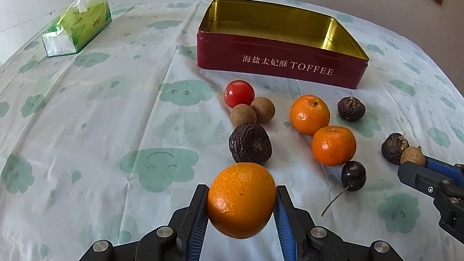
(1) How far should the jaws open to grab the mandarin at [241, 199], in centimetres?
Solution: 3
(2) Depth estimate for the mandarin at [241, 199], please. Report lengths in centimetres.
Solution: 10
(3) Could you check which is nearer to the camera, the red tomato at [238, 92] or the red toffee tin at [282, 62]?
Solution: red tomato
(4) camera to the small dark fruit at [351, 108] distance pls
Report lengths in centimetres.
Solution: 23
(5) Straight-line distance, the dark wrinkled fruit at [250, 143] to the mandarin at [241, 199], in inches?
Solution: 3
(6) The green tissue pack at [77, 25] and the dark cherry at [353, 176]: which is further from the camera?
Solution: green tissue pack
